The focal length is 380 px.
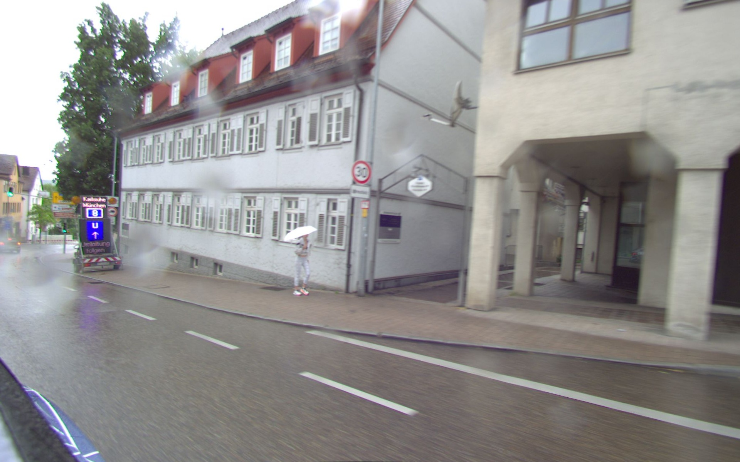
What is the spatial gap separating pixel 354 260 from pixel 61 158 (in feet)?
82.2

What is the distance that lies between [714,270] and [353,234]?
7.21 m

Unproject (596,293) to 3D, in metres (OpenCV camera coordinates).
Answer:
(7.04, 1.90, 11.67)

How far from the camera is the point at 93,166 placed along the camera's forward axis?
25830 millimetres

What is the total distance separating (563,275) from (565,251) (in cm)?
338

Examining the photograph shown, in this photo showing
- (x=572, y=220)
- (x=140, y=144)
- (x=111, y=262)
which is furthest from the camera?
(x=140, y=144)

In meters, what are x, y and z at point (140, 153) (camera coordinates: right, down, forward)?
(-12.05, -4.00, 20.73)

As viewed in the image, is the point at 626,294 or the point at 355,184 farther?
the point at 626,294

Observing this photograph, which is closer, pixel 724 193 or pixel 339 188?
pixel 724 193

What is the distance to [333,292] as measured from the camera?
10766 millimetres

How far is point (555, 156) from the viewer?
31.0ft

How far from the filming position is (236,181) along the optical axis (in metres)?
14.3

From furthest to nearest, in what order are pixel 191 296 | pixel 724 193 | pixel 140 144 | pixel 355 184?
pixel 140 144 > pixel 191 296 > pixel 355 184 > pixel 724 193

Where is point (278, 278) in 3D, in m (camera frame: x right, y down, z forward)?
(-2.77, 1.55, 12.44)

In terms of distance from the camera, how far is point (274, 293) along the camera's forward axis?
11.2m

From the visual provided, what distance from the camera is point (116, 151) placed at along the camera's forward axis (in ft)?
85.1

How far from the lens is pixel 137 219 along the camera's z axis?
2085 cm

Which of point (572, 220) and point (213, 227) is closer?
point (572, 220)

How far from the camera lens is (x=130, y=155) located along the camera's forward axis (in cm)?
2201

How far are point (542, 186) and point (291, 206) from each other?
24.5ft

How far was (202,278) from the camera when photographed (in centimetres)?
1504

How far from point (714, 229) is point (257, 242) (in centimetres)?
1175

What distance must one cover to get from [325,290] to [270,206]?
147 inches
